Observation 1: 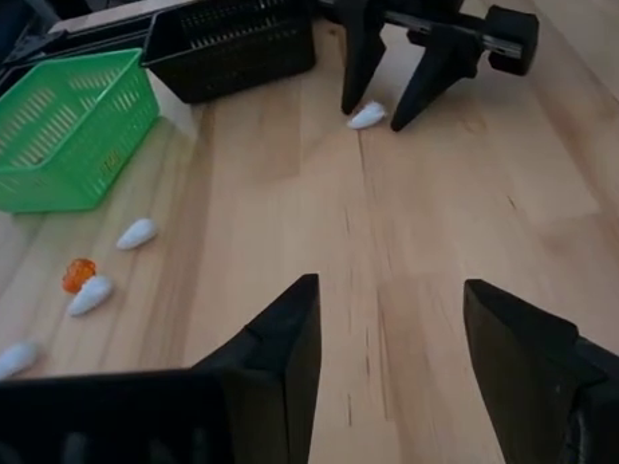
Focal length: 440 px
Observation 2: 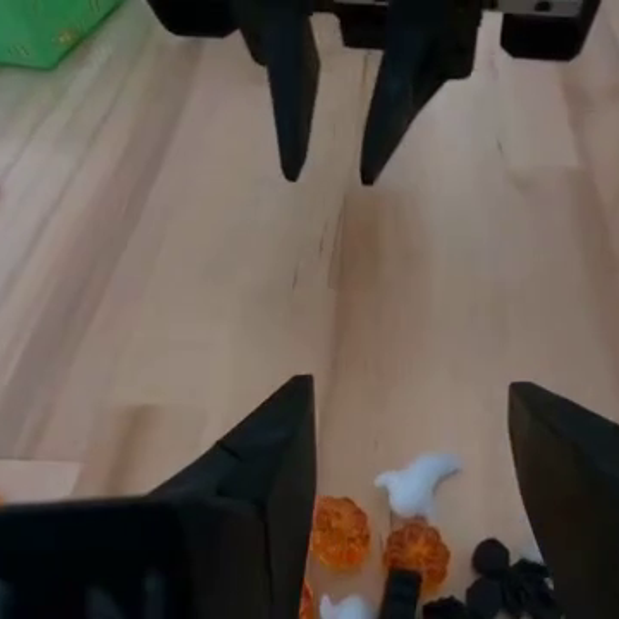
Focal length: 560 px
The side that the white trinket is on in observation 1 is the left.
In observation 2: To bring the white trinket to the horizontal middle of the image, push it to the left.
